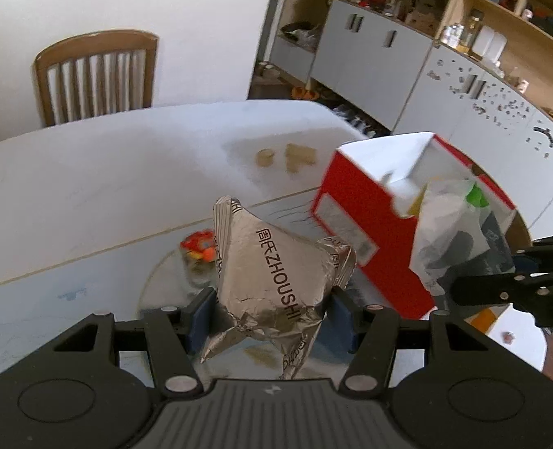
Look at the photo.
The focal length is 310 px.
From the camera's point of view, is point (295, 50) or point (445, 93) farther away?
Point (295, 50) is the more distant one.

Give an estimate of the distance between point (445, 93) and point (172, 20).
About 170.1 cm.

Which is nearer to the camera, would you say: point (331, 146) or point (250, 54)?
It looks like point (331, 146) is nearer.

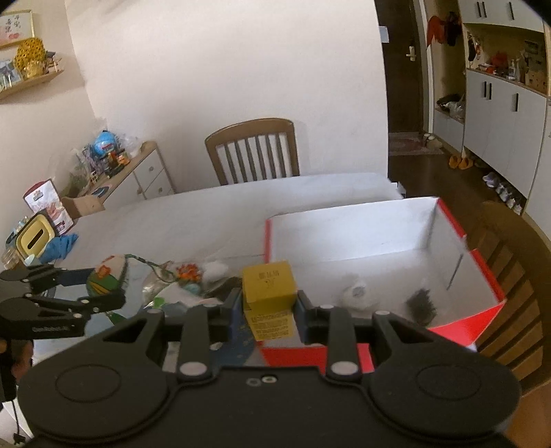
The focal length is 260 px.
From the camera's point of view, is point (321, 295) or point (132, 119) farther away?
Point (132, 119) is the more distant one.

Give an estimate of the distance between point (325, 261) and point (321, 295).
About 7.0 cm.

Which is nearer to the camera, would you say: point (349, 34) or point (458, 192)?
It looks like point (349, 34) is nearer.

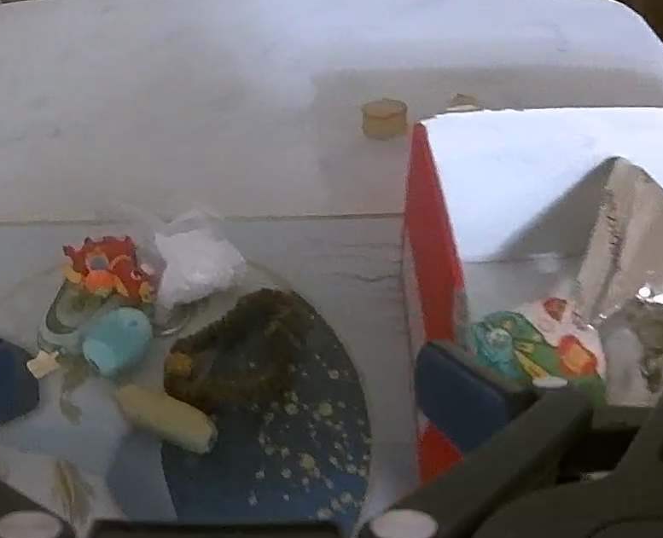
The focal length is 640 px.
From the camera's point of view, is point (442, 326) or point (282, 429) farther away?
Point (282, 429) is the more distant one.

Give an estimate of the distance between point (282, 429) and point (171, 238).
About 12.8 cm.

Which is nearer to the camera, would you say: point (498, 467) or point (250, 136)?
It looks like point (498, 467) is nearer.

